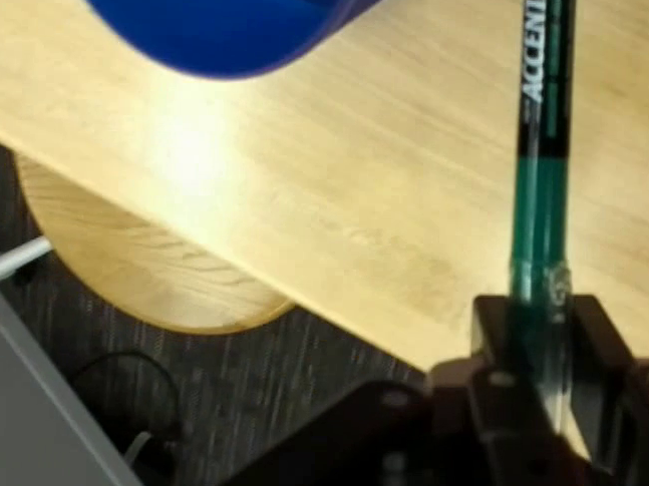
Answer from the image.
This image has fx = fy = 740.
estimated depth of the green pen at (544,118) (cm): 15
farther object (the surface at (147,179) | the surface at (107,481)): surface at (107,481)
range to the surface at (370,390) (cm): 12
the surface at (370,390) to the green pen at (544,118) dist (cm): 7
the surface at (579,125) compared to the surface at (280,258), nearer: surface at (579,125)
